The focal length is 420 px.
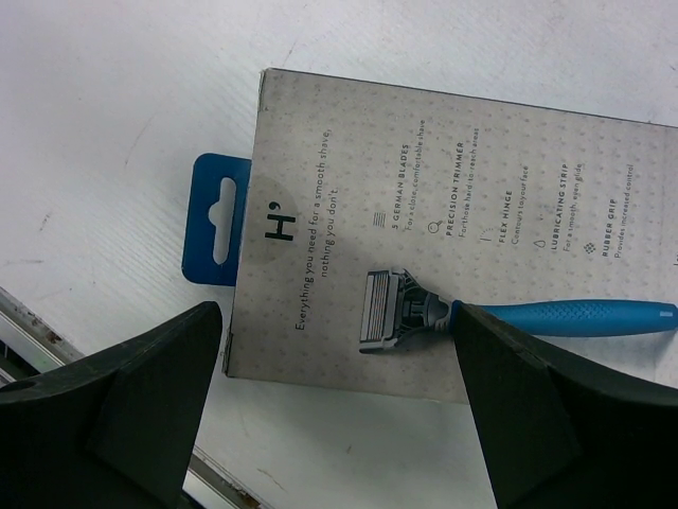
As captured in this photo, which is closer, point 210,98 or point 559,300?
point 559,300

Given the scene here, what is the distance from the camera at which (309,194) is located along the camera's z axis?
0.483ft

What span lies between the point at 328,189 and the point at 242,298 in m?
0.05

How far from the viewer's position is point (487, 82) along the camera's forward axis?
0.606ft

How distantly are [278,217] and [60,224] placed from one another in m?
0.10

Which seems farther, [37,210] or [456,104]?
[37,210]

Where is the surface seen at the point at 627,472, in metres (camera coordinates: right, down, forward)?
(0.042, 0.032, 0.060)

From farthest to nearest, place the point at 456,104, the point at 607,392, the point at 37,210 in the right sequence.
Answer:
the point at 37,210, the point at 456,104, the point at 607,392

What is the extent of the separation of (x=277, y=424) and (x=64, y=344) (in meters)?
0.10

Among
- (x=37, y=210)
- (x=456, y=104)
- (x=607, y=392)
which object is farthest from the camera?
(x=37, y=210)

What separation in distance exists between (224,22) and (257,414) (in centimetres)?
17.2

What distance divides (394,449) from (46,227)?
0.18 m

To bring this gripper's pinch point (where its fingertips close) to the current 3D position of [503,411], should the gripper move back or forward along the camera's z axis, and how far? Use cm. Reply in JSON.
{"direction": "back", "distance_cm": 4.8}

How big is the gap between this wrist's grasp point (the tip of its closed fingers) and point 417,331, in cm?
3.3

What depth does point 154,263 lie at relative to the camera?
180 mm

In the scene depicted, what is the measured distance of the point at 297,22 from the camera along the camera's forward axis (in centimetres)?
18.2

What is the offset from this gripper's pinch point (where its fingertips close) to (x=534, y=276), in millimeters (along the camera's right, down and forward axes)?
(75, -10, 1)

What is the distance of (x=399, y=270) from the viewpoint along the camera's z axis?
149 millimetres

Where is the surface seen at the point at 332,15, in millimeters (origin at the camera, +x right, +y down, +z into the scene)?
(-2, -104, 182)

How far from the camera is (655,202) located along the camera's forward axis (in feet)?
0.50

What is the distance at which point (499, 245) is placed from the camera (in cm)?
15.0

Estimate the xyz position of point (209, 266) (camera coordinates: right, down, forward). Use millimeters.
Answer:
(-49, 5, 160)

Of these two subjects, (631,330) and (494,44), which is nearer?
(631,330)

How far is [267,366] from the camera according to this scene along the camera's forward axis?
14.8 cm

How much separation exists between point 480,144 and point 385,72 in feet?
0.20

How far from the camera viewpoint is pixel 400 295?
149 millimetres

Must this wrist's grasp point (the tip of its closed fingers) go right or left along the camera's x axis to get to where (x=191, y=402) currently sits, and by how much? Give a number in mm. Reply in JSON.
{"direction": "left", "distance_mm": 40}
